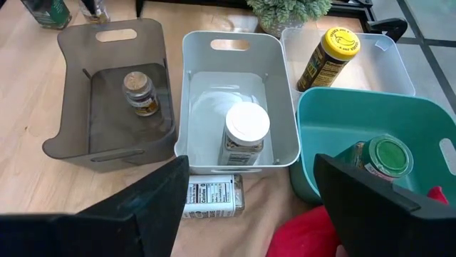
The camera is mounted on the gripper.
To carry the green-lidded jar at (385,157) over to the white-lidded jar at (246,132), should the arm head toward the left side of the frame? yes
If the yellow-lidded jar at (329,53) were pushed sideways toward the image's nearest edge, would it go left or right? right
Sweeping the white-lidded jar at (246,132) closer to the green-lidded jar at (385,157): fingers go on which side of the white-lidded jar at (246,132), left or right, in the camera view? left
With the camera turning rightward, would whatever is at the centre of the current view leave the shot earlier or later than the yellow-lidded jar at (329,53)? earlier
